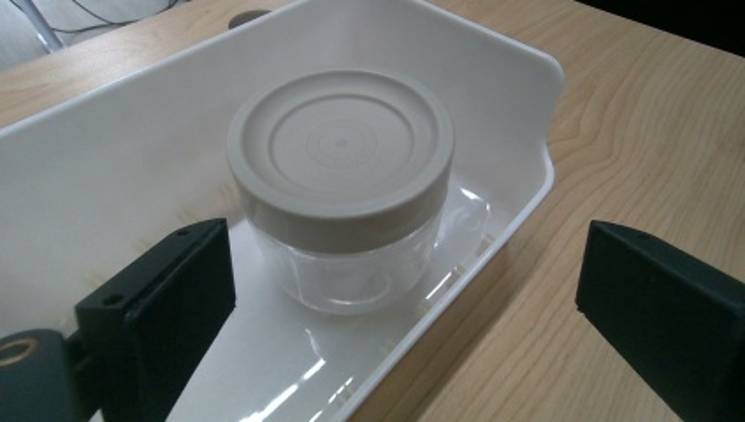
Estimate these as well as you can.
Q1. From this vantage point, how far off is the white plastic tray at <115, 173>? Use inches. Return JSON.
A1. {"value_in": 6}

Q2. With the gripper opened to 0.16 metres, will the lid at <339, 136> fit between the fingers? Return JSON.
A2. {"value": true}

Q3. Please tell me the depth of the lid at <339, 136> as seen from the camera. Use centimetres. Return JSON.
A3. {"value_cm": 14}

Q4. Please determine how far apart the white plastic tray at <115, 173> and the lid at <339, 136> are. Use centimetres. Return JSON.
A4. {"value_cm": 10}

